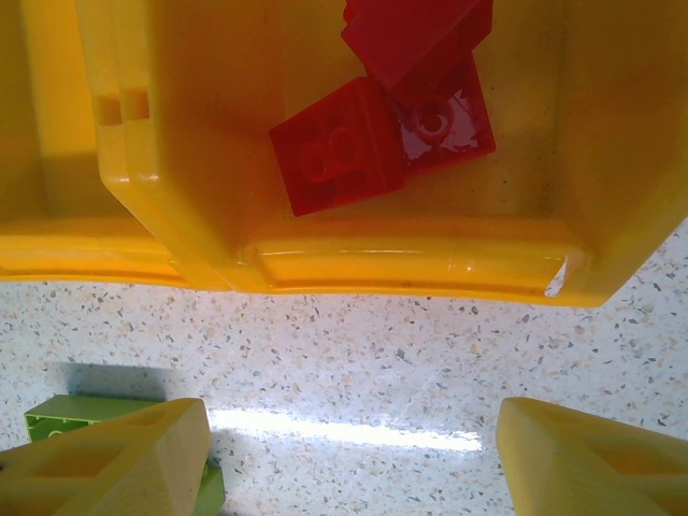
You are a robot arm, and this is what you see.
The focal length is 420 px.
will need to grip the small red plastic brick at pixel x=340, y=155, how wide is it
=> 1.2 in
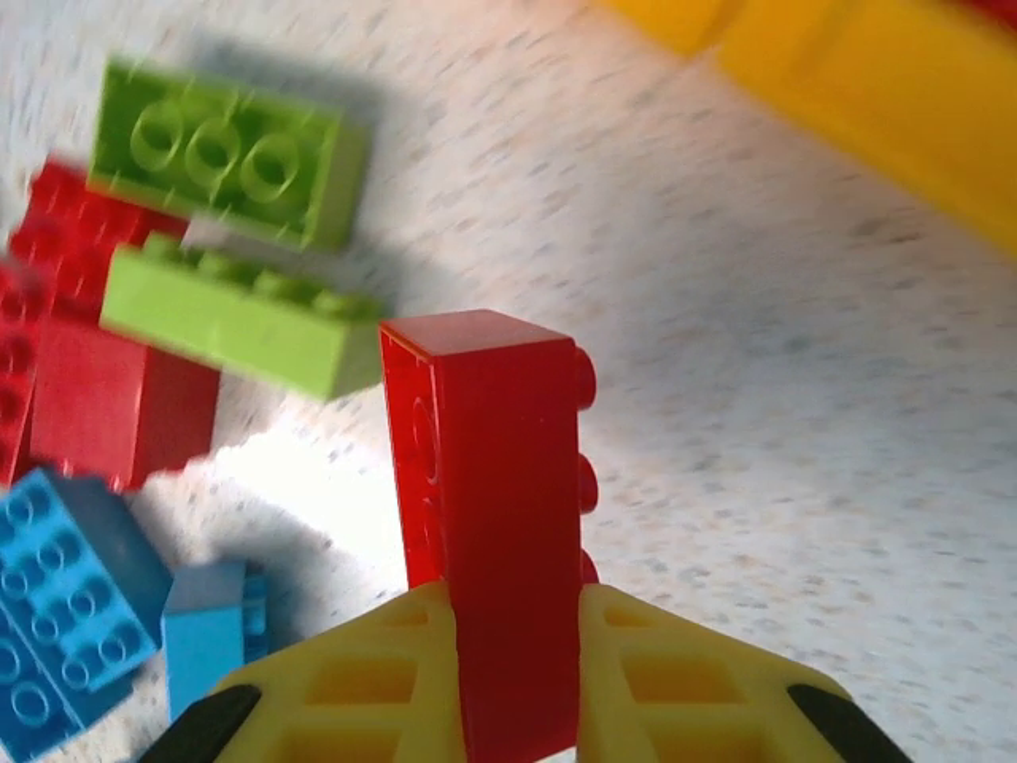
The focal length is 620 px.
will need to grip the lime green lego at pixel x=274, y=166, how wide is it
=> 1.2 in
